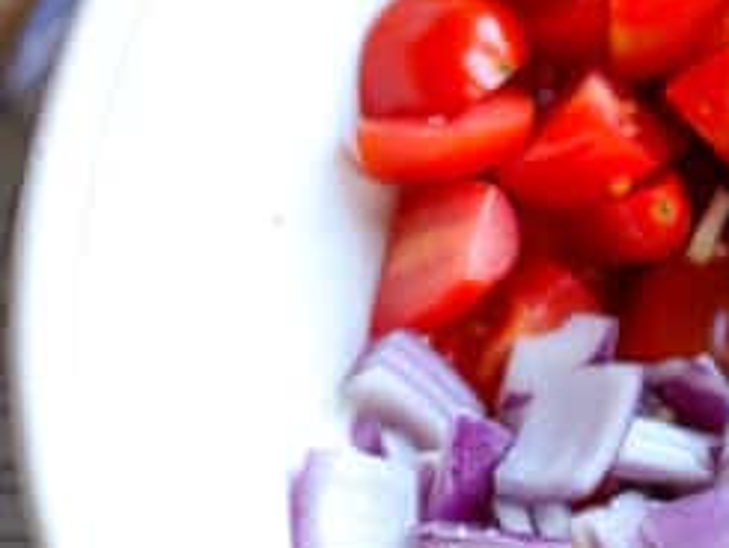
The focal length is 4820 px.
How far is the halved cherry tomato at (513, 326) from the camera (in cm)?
65.9
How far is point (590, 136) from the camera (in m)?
0.658
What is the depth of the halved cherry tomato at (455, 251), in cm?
65.3
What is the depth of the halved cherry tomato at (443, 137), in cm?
65.2
